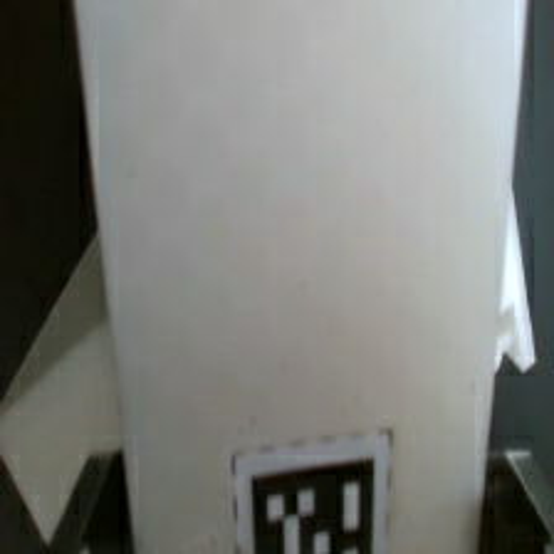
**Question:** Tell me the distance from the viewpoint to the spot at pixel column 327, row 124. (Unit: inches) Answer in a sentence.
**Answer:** The spot at pixel column 327, row 124 sits 2.0 inches from the camera.

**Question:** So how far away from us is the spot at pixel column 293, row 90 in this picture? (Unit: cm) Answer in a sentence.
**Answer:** Along the camera's viewing axis, the spot at pixel column 293, row 90 is 5.0 centimetres out.

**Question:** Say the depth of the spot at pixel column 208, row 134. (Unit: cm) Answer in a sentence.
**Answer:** The spot at pixel column 208, row 134 lies at roughly 5.1 centimetres from the camera.

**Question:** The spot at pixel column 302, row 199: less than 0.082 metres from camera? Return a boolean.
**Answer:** true

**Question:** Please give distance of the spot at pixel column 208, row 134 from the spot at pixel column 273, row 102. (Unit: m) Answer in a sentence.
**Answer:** The real-world distance between the spot at pixel column 208, row 134 and the spot at pixel column 273, row 102 is approximately 0.009 metres.

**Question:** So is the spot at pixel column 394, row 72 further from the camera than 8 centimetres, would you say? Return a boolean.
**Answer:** false

